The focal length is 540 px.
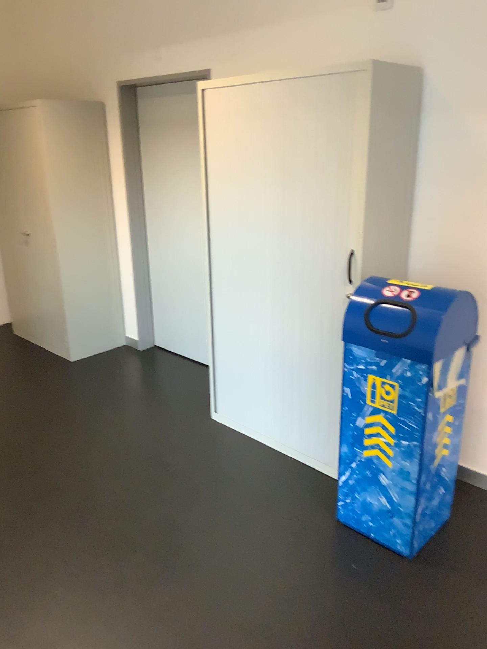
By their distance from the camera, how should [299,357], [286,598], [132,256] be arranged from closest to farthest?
[286,598] → [299,357] → [132,256]

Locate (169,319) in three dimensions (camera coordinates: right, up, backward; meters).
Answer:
(-0.58, -0.02, -4.31)

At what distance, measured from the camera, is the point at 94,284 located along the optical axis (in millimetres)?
4215

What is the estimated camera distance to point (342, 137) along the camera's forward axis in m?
2.25

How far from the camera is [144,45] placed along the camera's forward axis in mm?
3596

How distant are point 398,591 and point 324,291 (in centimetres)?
126

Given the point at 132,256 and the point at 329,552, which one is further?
the point at 132,256

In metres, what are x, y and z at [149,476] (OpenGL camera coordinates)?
(-0.47, -0.80, -2.72)

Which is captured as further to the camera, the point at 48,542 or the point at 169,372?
the point at 169,372

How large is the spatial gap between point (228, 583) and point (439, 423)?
1.00m

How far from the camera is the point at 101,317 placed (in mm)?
4340

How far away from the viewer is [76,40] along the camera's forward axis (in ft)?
13.3

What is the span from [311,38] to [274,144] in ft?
2.13

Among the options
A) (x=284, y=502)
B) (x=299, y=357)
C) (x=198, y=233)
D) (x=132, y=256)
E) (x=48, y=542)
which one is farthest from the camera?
(x=132, y=256)

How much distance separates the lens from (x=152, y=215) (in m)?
4.17

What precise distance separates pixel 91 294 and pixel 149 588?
2628 mm

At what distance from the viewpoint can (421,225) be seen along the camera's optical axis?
2529 mm

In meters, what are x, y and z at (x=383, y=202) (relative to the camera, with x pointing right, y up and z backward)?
(0.60, 0.49, -2.31)

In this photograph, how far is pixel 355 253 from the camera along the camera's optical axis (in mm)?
2307

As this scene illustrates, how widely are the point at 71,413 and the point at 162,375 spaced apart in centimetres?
77

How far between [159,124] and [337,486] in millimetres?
2778

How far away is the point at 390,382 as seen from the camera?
6.78 feet

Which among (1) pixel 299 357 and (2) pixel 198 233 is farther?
(2) pixel 198 233
